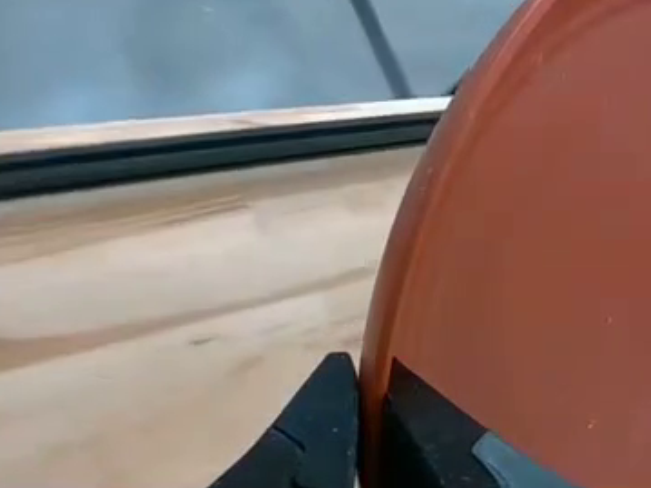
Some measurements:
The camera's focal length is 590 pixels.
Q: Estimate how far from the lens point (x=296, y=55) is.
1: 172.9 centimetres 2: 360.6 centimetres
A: 1
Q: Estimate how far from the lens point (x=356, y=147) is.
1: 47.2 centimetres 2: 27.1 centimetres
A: 1
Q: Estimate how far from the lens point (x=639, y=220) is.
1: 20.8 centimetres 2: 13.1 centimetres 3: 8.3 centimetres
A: 2
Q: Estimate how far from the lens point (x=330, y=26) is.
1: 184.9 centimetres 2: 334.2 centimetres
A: 1
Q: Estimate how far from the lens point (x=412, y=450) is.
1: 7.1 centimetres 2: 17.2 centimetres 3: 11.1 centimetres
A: 1
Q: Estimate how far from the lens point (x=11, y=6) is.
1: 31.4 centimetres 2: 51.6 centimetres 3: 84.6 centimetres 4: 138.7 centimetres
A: 4
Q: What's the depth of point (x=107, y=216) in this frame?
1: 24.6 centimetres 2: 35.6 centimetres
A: 2
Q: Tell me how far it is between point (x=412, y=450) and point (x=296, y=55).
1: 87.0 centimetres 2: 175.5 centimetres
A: 2
